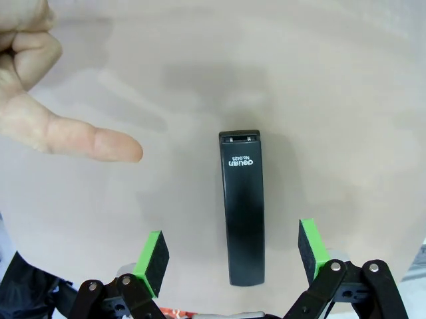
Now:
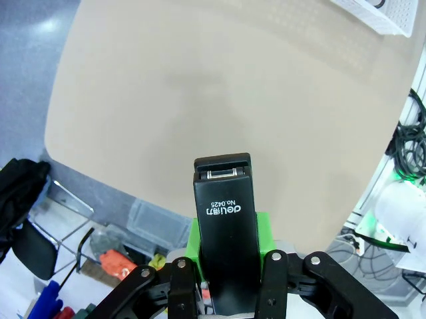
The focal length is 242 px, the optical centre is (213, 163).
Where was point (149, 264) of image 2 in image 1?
hidden
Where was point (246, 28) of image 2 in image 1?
[189, 22]
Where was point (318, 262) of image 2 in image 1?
on the gripper
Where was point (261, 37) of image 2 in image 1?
[222, 28]
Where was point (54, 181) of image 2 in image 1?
hidden
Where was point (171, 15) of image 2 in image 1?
[70, 50]
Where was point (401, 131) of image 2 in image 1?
out of view
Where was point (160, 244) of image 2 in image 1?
hidden
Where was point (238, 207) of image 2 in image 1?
moved
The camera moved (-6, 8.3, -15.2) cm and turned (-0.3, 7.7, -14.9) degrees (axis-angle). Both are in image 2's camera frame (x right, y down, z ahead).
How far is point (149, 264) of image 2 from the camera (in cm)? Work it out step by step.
Same point in image 1: hidden, so can't triangulate
Estimated depth: about 142.7 cm
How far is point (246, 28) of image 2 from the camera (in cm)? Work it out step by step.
Same point in image 1: (189, 22)
Lens distortion: too large to triangulate
Estimated depth: about 31.7 cm
